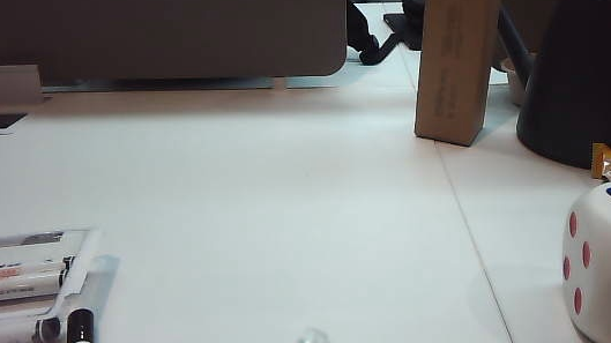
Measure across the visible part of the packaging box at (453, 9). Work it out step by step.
Actual size ~ 7.2 cm
Edge pixels: (427, 7), (497, 13)
Size in the image = sqrt((497 - 427)**2 + (13 - 7)**2) = 70 px
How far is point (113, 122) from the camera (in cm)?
65.9
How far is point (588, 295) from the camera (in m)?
0.309
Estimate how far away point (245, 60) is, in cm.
73.5
